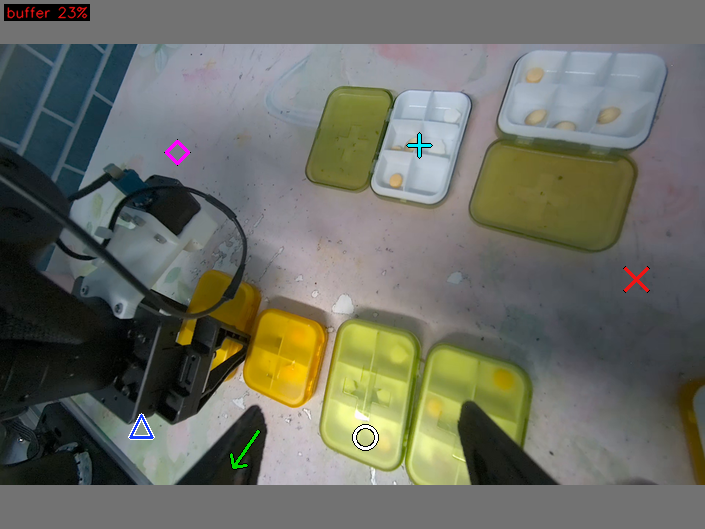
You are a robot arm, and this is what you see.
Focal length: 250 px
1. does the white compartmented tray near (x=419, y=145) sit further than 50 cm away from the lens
no
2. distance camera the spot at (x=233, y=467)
7.3 cm
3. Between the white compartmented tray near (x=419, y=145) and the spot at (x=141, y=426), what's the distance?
40.9 cm
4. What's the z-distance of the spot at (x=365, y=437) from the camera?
19.0 cm
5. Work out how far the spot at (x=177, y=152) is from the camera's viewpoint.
33.6 cm
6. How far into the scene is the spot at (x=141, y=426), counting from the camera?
28.3 cm
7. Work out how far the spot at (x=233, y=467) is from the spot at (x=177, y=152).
39.0 cm
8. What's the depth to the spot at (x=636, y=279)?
17.1 cm
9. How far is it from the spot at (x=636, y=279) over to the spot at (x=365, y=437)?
22.1 cm
